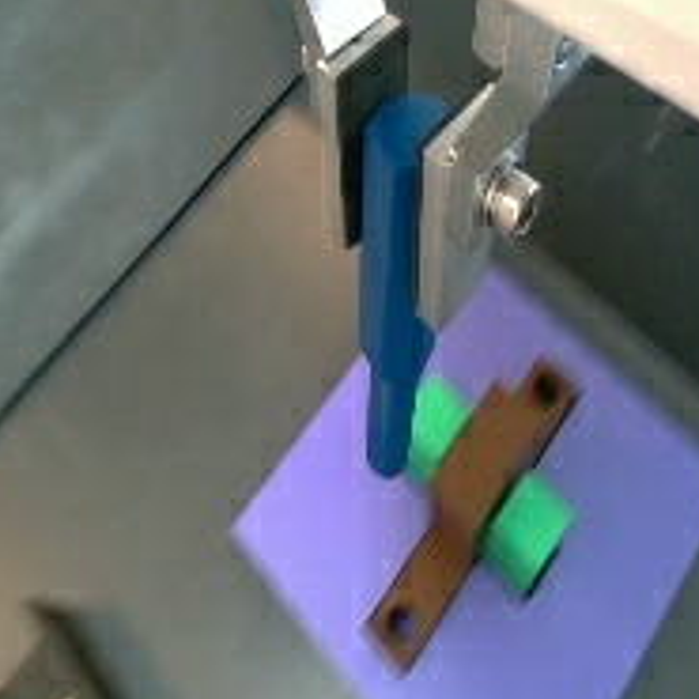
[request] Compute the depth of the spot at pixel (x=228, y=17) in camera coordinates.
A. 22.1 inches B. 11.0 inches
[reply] A
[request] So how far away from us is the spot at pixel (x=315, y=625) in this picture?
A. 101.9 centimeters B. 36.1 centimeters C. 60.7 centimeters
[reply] B
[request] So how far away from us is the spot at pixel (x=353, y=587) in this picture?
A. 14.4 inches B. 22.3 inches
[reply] A
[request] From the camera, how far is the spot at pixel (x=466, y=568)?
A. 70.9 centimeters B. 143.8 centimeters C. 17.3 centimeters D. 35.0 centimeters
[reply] D
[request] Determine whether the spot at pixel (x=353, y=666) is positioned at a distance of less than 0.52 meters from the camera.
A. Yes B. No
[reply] A
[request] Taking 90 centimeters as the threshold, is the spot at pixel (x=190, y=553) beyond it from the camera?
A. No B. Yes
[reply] A
